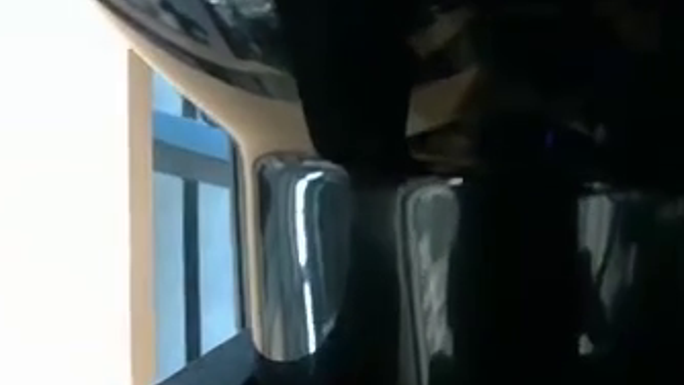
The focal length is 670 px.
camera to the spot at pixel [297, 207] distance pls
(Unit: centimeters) It's 7.6 cm away.
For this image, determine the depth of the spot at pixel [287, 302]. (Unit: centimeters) 7.9 cm from the camera.
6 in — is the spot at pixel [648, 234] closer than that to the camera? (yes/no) Yes.
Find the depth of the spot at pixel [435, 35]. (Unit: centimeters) Looks like 6.1 cm.
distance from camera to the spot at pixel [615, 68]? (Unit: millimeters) Looks like 61 mm.
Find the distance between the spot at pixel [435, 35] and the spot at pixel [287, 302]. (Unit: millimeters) I'd say 36 mm.
